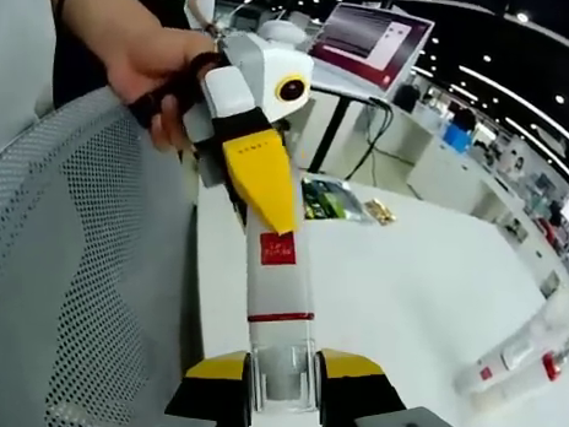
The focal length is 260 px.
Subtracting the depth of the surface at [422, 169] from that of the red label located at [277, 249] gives -260 centimeters.
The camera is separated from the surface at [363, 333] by 26 centimeters.
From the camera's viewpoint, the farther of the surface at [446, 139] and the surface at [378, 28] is the surface at [446, 139].
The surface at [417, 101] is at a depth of 287 centimeters.
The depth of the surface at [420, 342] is 27 centimeters.
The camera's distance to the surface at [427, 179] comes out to 265 centimeters.
